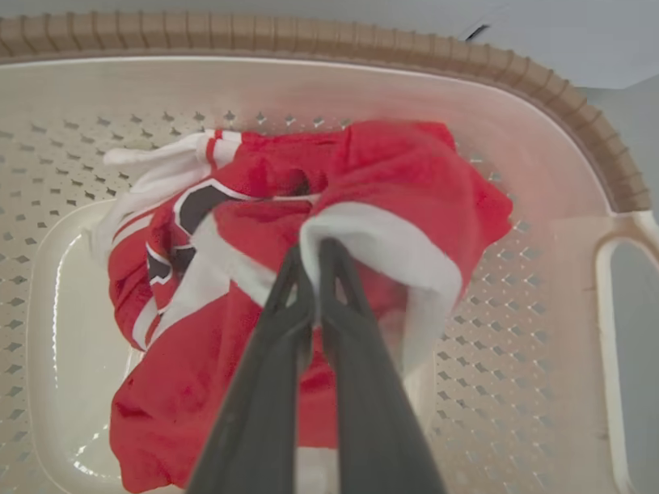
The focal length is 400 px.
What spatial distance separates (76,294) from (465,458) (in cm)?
25.5

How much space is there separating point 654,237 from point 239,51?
6.10 inches

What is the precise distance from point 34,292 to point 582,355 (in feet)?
0.939

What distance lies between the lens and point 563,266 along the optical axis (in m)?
0.179

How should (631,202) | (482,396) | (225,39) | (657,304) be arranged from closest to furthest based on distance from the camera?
(225,39) → (631,202) → (482,396) → (657,304)

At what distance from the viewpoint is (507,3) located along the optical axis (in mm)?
168

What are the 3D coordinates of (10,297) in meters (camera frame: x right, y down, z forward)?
(-0.173, 0.028, 0.212)

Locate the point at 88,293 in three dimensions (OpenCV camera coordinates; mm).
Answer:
(-151, 29, 249)

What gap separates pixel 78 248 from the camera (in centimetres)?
23.8

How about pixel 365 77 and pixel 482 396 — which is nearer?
pixel 365 77

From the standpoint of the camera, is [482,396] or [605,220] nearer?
[605,220]

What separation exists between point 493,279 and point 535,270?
0.028m

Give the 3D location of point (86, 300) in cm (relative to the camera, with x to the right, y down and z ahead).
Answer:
(-15.3, 3.4, 24.9)

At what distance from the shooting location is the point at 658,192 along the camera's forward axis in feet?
1.084

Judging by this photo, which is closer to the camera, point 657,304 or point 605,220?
point 605,220

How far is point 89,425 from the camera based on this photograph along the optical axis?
0.252 metres

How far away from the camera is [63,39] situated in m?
0.111

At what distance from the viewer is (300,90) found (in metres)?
0.139

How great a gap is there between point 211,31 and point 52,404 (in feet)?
0.809

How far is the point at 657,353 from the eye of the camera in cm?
32.1

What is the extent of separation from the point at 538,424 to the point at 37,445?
10.97 inches

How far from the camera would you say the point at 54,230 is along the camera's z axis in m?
0.223

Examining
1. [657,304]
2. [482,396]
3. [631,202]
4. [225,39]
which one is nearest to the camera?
[225,39]
